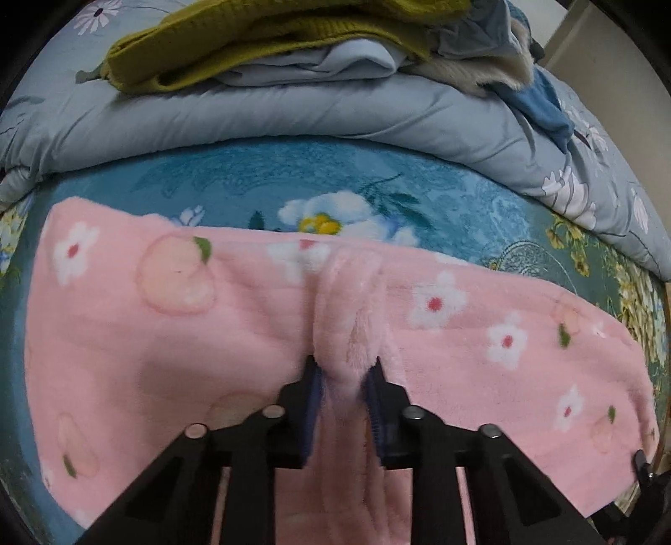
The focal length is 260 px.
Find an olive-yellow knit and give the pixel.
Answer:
(251, 37)

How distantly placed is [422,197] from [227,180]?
0.15m

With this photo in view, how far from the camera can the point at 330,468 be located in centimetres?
9.5

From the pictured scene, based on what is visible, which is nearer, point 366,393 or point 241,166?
point 366,393

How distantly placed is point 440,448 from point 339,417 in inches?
2.02

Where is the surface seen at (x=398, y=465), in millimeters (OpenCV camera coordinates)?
(18, 53, 65)

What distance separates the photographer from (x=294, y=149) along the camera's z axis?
182 mm

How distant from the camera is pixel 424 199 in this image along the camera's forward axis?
0.18 m

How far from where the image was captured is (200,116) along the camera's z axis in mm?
149

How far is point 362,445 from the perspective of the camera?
9.8 centimetres

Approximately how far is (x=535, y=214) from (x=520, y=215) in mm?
30

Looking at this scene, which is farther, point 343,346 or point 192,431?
point 343,346

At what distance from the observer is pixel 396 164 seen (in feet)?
0.62

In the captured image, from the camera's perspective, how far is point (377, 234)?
17.0 cm

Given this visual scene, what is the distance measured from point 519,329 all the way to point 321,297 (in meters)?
0.13

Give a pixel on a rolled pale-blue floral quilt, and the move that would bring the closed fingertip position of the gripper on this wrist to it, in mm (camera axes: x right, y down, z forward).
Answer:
(293, 112), offset (-35, -174, 30)

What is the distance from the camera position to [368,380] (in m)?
0.10

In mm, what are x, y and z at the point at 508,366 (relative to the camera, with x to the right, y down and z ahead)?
(105, 45, 131)

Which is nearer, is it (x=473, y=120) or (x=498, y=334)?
(x=498, y=334)
